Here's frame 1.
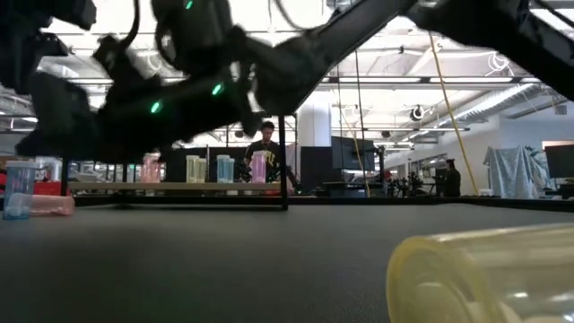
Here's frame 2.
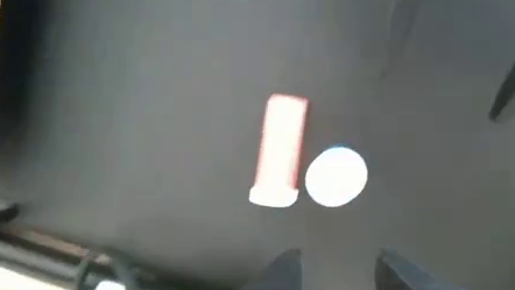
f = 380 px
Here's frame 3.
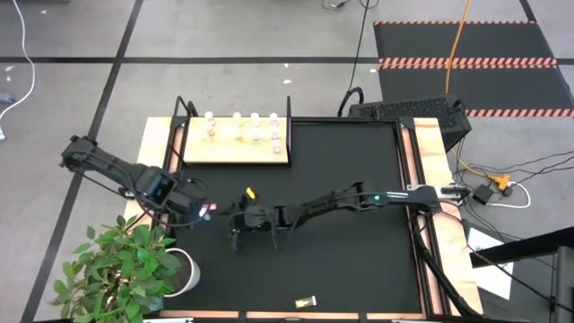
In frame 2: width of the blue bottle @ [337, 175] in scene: 3.3 centimetres
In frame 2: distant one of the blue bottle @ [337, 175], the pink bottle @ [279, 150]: the pink bottle
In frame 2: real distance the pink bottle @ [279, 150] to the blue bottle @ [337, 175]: 5.2 centimetres
